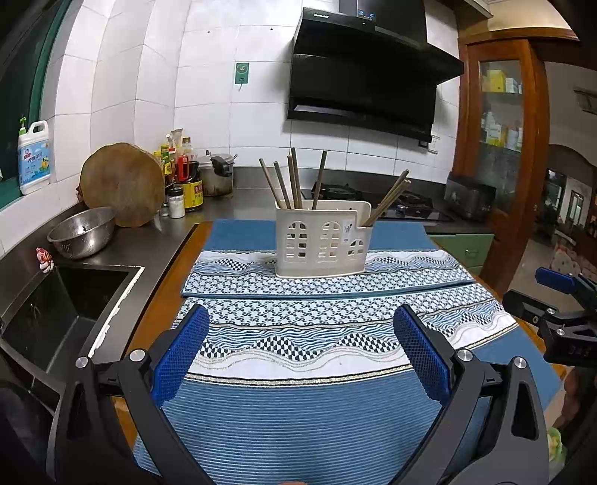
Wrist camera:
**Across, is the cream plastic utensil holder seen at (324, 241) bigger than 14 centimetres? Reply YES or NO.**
YES

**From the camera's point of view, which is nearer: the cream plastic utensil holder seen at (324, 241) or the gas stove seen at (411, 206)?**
the cream plastic utensil holder

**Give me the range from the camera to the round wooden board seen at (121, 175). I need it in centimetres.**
57.5 centimetres

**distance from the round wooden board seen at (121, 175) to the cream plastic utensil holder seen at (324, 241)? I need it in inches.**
27.4 inches

